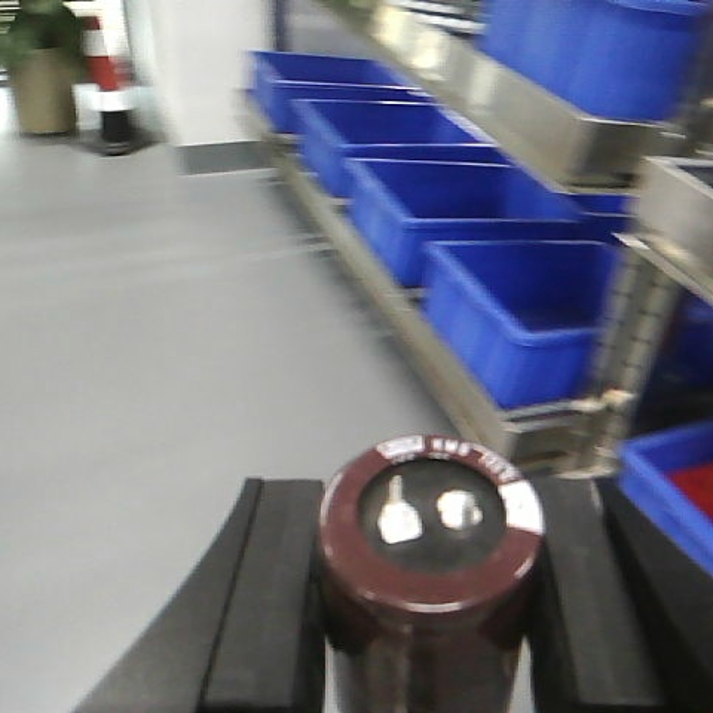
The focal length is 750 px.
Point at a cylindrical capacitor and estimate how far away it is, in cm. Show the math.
Location: (431, 523)
Edges: (324, 574), (531, 574)
Size in pixels = 531 - 324 = 207 px
True size: about 2.3 cm
Distance = focal length * true size / size in pixels = 750 * 2.3 / 207 = 8.3 cm
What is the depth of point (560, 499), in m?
0.10
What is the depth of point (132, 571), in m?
1.33
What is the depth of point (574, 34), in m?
1.04
